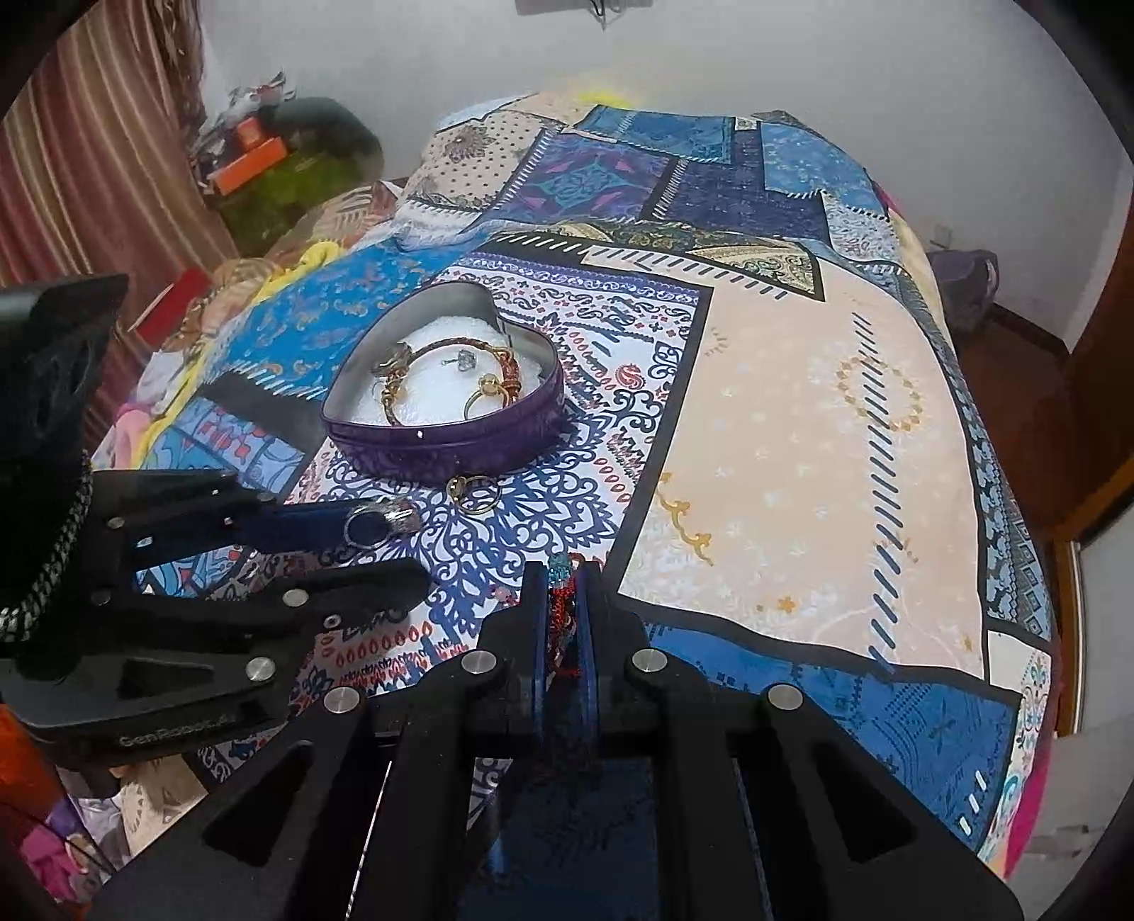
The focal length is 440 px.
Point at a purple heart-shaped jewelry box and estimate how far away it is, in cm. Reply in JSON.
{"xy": [497, 443], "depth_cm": 16.5}
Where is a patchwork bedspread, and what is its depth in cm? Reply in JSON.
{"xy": [781, 477], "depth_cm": 16.1}
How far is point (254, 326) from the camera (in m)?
0.300
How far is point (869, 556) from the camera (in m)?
0.133
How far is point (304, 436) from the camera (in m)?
0.215
